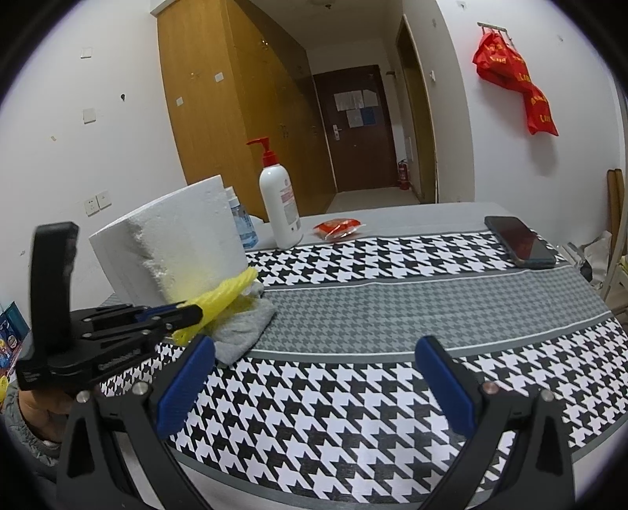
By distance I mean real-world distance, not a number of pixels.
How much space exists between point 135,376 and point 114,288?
0.158 metres

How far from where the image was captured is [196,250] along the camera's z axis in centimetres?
28.1

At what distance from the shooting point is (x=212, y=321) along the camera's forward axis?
241 millimetres

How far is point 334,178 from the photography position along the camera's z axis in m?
3.736

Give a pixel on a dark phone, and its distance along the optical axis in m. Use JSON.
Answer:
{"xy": [520, 241], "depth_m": 0.258}

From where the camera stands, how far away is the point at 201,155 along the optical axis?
139.2 centimetres

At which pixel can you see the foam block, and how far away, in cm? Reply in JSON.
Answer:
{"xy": [177, 243], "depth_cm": 25.1}

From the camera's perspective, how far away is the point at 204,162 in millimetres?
1415

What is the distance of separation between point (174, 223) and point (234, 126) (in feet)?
4.390

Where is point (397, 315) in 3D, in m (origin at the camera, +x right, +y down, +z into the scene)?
(0.083, 0.048, 0.226)

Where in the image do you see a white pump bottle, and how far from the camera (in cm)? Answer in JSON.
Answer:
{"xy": [280, 200], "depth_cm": 38.3}

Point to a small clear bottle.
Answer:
[241, 226]

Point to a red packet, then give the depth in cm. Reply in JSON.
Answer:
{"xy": [338, 228], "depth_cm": 39.8}

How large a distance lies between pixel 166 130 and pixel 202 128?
30.4 cm

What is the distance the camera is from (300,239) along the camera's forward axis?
44.1cm

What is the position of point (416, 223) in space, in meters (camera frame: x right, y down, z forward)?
(0.184, -0.078, 0.403)

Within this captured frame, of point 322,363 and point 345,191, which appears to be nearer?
point 322,363

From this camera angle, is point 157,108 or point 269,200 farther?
point 157,108

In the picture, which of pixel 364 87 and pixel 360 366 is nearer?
pixel 360 366

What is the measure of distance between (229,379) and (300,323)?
95 mm

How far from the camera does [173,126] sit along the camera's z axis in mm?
1298

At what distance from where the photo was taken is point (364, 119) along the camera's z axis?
3121 millimetres

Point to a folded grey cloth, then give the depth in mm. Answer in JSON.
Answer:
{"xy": [243, 326], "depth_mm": 241}
